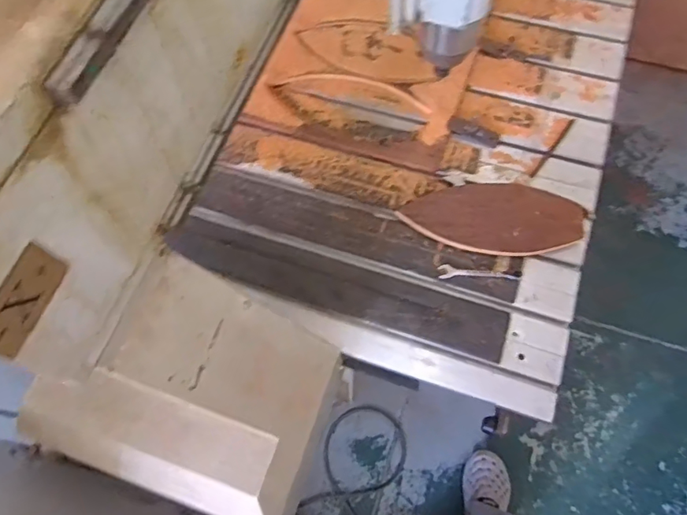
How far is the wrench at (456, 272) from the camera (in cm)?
81.6
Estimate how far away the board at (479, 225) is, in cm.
83.5
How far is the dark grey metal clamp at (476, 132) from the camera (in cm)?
91.9
